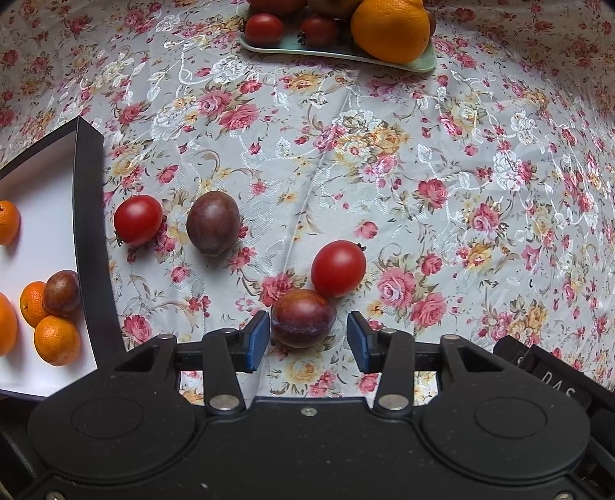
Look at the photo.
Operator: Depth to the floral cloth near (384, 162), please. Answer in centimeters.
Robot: 19.8 cm
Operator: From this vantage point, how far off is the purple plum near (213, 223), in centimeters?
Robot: 15.9 cm
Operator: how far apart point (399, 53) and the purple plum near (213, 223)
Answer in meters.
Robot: 0.192 m
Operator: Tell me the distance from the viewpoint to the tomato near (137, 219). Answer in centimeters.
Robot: 16.0 cm
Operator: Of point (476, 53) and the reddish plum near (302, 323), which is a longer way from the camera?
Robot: point (476, 53)
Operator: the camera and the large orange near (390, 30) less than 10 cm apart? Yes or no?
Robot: no
